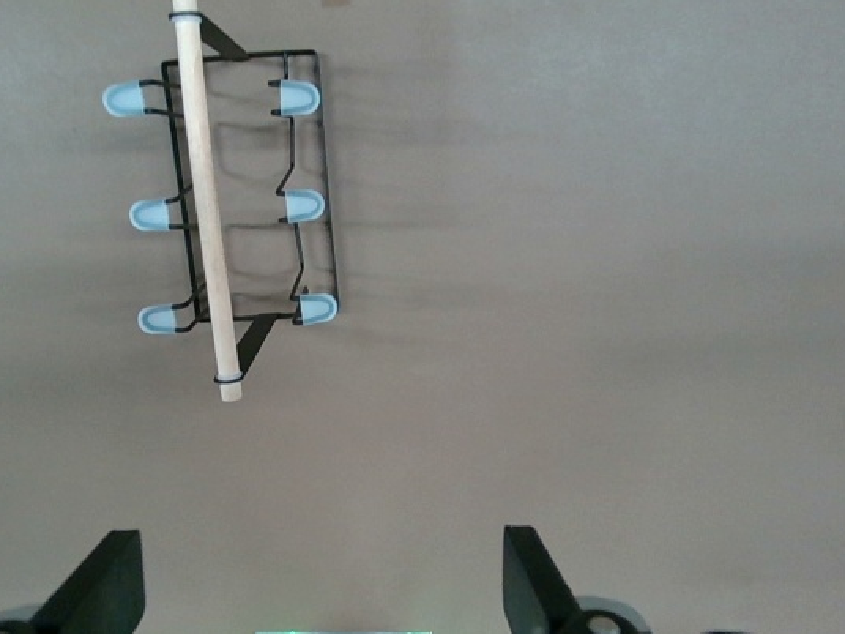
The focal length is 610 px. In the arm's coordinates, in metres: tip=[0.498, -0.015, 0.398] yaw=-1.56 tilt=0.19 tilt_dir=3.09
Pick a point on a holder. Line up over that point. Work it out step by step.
Holder: pixel (210, 191)
Spot straight below the gripper: (357, 255)
Offset right in the image ≈ -0.082 m
Offset up in the image ≈ 0.075 m
Image right, in the arm's axes = (cos(yaw), sin(yaw)) = (cos(-1.56), sin(-1.56)) = (0.011, -1.000)
Image up, in the arm's axes = (-sin(yaw), cos(yaw)) = (1.000, 0.011)
Move = offset right · image right + offset up · image up = -0.082 · (0.011, -1.000) + 0.075 · (1.000, 0.011) = (0.074, 0.083) m
Goal = tip + move = (0.498, -0.015) + (0.074, 0.083) = (0.572, 0.068) m
Length of the move = √(0.074² + 0.083²) = 0.111 m
Lined up before the move (within 0.02 m)? 0.111 ≥ 0.02, so no
